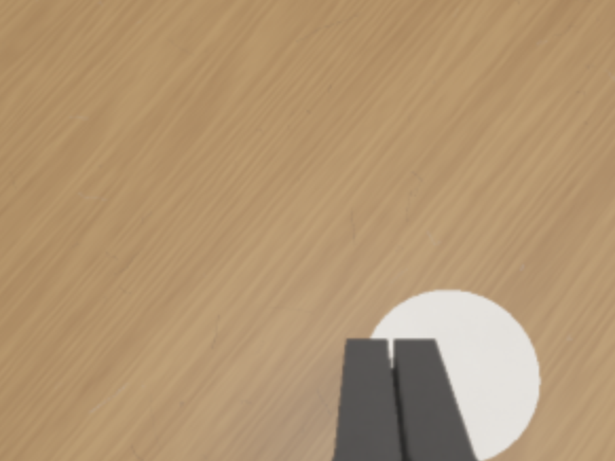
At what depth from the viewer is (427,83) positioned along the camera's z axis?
0.300 m

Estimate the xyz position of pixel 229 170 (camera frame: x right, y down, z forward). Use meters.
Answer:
(-0.030, -0.023, 0.293)

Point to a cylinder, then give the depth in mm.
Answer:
(474, 362), 218 mm

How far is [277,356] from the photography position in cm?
26.9

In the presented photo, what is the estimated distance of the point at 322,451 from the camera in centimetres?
25.8

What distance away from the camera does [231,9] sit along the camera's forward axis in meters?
0.316

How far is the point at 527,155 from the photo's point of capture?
0.947 feet

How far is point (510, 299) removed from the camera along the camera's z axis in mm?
271

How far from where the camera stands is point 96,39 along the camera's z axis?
315 millimetres

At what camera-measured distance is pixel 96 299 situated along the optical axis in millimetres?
280

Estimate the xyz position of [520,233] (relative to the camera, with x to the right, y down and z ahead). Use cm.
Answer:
(7.8, 0.1, 27.9)
